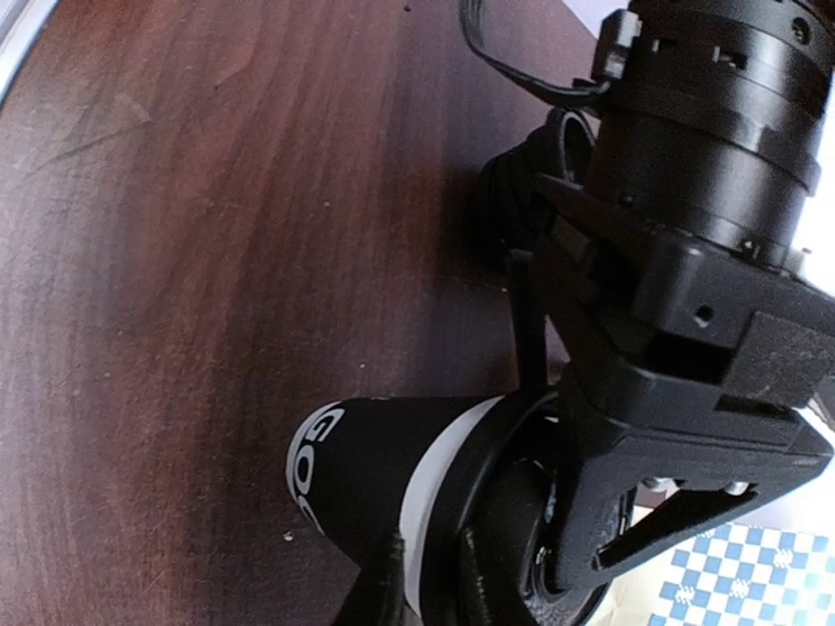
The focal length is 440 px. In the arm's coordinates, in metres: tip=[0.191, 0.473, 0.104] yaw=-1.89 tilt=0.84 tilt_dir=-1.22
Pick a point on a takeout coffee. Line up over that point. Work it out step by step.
Takeout coffee: pixel (379, 489)
Where the gripper would land: (424, 544)
Gap right in the picture ≈ 0.004 m
Gap up in the picture ≈ 0.007 m
Picture right, in the arm's axes = (cos(yaw), sin(yaw)) = (cos(-1.89), sin(-1.89)) = (-0.314, -0.949)
Picture up, in the arm's axes = (-sin(yaw), cos(yaw)) = (0.949, -0.314)
Move = gap right × picture right + gap up × picture up = 0.004 × (-0.314, -0.949) + 0.007 × (0.949, -0.314) = (0.005, -0.006) m
New position = tip + move = (0.191, 0.473) + (0.005, -0.006) = (0.196, 0.467) m
Distance to move = √(0.005² + (-0.006)²) = 0.008 m
Lined up before the move (within 0.02 m)? 0.008 < 0.02, so yes
